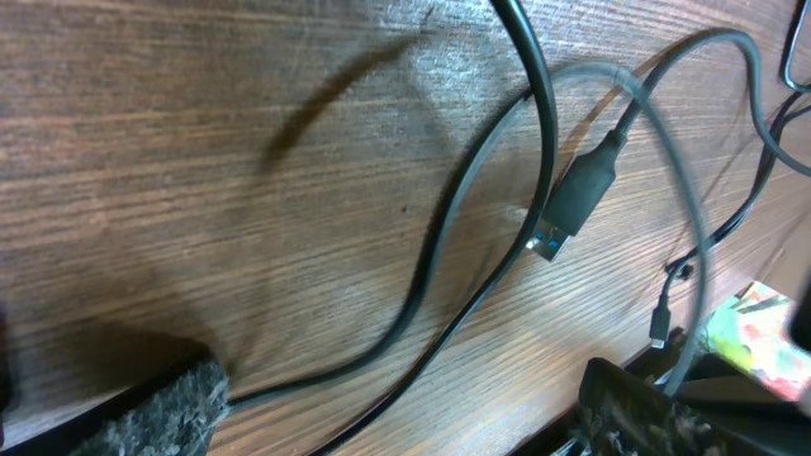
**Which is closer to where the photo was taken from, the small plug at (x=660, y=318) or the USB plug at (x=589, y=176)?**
The USB plug

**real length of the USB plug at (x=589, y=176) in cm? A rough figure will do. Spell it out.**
Five centimetres

